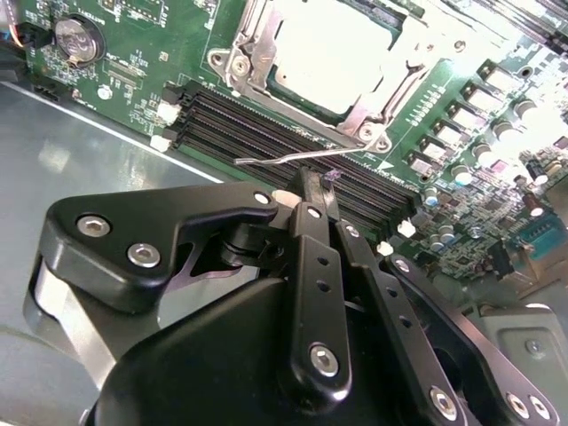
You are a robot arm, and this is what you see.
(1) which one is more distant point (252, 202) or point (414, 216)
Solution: point (414, 216)
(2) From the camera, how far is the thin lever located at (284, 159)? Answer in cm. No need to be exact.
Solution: 20 cm
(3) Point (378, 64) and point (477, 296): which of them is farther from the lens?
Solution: point (477, 296)
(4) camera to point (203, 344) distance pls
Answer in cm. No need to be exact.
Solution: 6 cm
